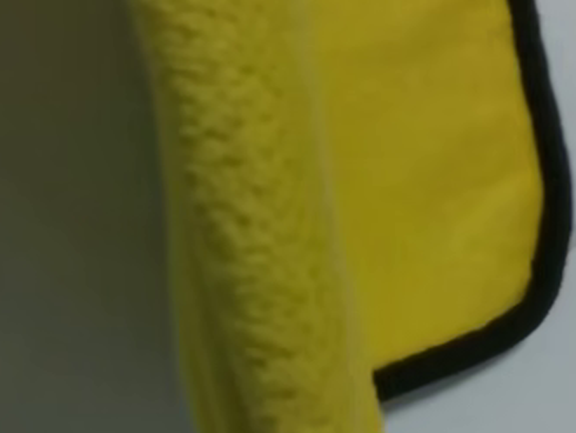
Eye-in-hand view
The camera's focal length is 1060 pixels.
Prompt: How far away does the point at (481, 371) sit from the point where this was shot in cm?
Response: 29.5 centimetres

Prompt: How far away does the point at (117, 188) sit from the point where this was shot in cm?
Response: 25.6 centimetres

Prompt: How far away does the point at (575, 181) sit from the point where this was shot in cm?
Response: 31.1 centimetres

Prompt: How far away does the point at (395, 334) sit from the point where this was shot in cm?
Response: 26.3 centimetres

